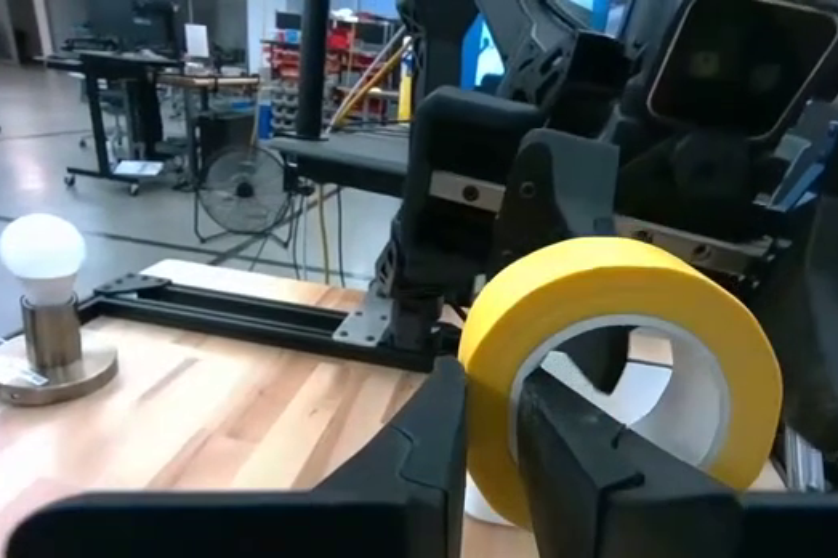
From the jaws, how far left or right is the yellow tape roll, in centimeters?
right: 1.8 cm

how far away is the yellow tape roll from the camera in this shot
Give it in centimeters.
9.4 cm

